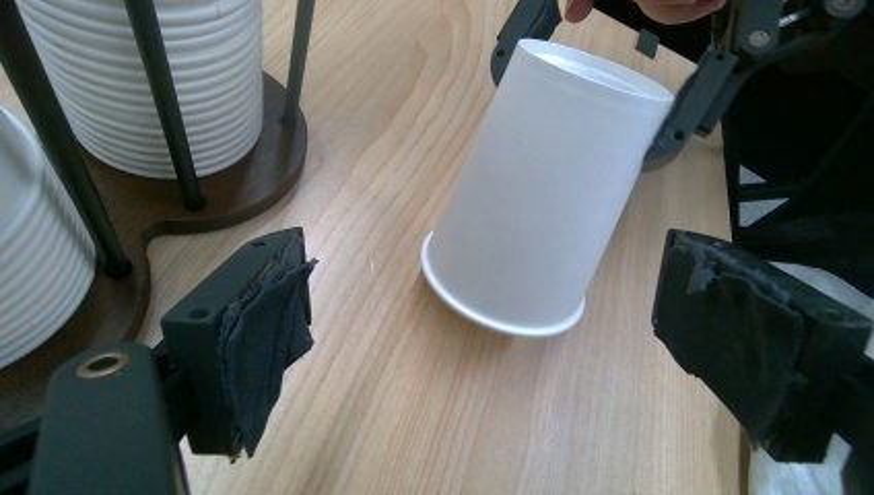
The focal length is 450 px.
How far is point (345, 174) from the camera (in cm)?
23.1
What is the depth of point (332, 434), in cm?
16.2
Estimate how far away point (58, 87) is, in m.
0.16
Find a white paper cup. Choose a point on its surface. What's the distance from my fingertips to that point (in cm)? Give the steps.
Where the fingertips would meet: at (477, 273), depth ≈ 11.2 cm
White paper cup: at (514, 246), depth ≈ 15.7 cm
Ahead = object depth - fingertip depth = 15.7 - 11.2 = 4.5 cm
Right of the fingertips ≈ 1.7 cm
Down from the fingertips ≈ -0.7 cm
Straight-line distance = √(ahead² + right² + down²) = √(4.5² + 1.7² + (-0.7)²) = 4.9 cm
